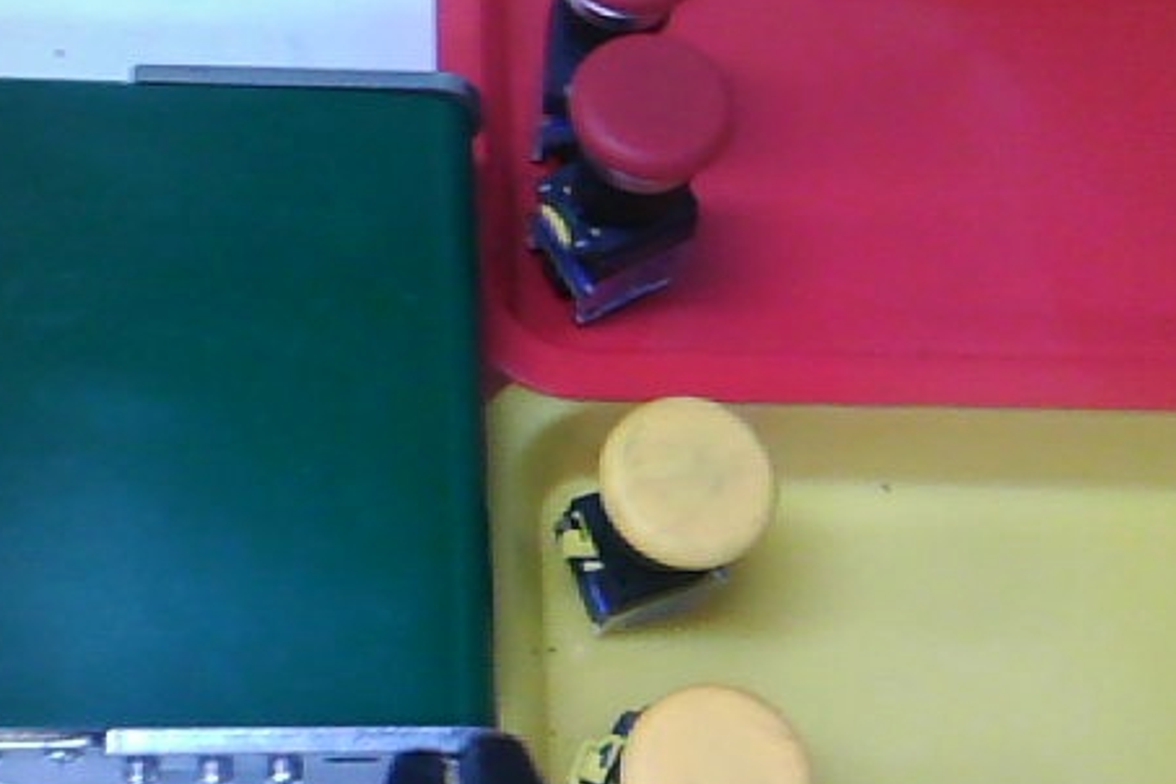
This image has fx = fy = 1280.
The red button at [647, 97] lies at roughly 0.296 metres from the camera.
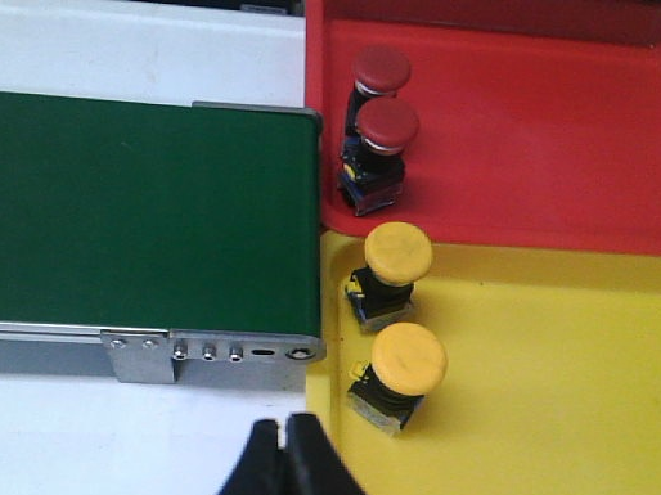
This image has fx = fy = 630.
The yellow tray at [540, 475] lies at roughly 0.362 metres from the camera.
